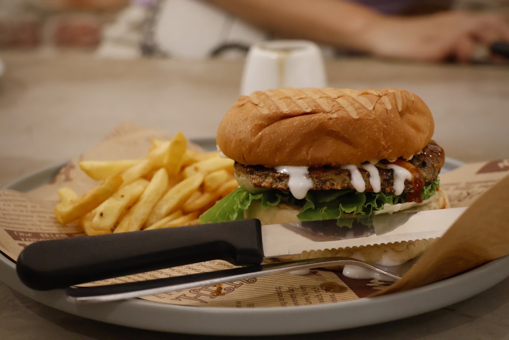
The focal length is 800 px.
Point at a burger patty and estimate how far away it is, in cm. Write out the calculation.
Position in the image: (341, 177)
Edges: (237, 179), (441, 168)
Size in the image = sqrt((441 - 237)^2 + (179 - 168)^2) = 204 px
True size: about 10.4 cm
Distance from the camera = focal length * true size / size in the image = 800 * 10.4 / 204 = 40.8 cm
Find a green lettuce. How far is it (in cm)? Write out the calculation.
Position in the image: (311, 204)
Edges: (199, 218), (433, 194)
Size in the image = sqrt((433 - 199)^2 + (218 - 194)^2) = 235 px
True size: about 11.9 cm
Distance from the camera = focal length * true size / size in the image = 800 * 11.9 / 235 = 40.5 cm
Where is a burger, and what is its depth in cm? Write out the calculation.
Position in the image: (330, 155)
Edges: (224, 155), (444, 153)
Size in the image = sqrt((444 - 224)^2 + (155 - 153)^2) = 220 px
True size: about 11.1 cm
Distance from the camera = focal length * true size / size in the image = 800 * 11.1 / 220 = 40.4 cm
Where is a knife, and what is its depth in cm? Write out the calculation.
Position in the image: (208, 244)
Edges: (16, 266), (465, 208)
Size in the image = sqrt((465 - 16)^2 + (266 - 208)^2) = 453 px
True size: about 19.9 cm
Distance from the camera = focal length * true size / size in the image = 800 * 19.9 / 453 = 35.1 cm
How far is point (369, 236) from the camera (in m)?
0.389
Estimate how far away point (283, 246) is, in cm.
37.3
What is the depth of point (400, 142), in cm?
40.4
